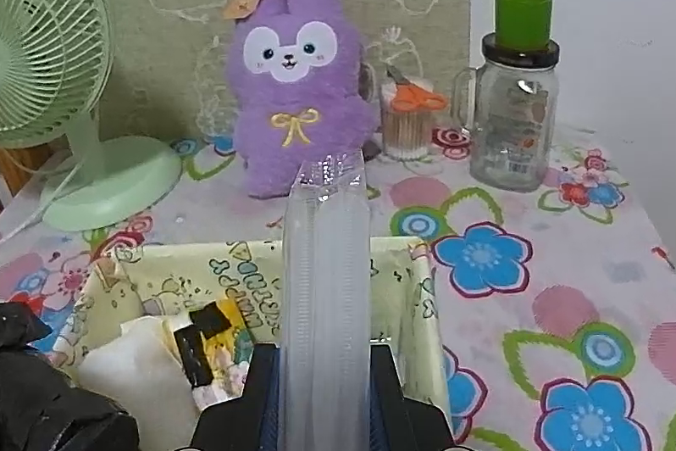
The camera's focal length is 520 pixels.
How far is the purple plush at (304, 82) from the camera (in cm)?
49.9
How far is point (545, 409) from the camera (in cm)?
29.4
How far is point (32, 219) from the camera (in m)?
0.519
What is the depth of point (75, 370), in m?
0.251
